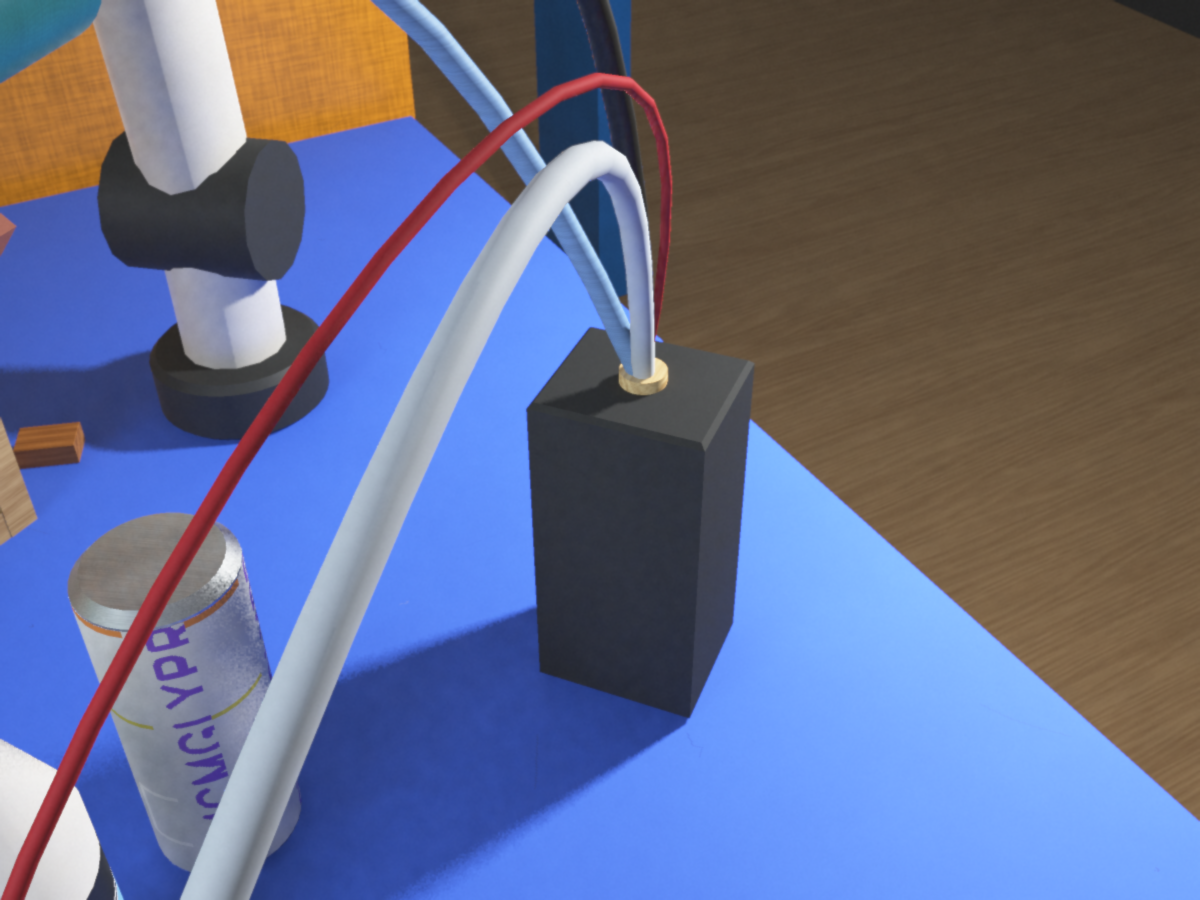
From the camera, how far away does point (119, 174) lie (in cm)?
59.9

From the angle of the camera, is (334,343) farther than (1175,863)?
Yes

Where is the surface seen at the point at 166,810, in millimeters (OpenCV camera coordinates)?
(-149, 124, 435)

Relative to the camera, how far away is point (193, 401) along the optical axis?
648 mm

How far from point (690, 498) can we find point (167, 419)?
0.349 meters

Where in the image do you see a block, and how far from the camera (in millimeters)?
(49,445), 644 millimeters

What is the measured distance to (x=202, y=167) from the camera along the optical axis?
58.8 cm

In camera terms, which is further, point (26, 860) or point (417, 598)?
point (417, 598)

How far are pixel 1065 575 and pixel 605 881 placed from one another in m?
1.158

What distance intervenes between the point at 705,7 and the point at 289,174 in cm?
260.4

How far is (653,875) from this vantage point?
45.9 centimetres

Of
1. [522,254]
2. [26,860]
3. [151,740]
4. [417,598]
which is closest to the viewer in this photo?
[26,860]

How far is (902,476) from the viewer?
1.627m

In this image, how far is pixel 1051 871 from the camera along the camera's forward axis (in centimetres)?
46.0

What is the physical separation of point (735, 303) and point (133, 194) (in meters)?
1.437

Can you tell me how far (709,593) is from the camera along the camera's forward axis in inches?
19.39

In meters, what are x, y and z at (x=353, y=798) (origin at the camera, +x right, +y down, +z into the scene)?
(-0.095, 0.134, 0.487)

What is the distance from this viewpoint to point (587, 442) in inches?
17.65
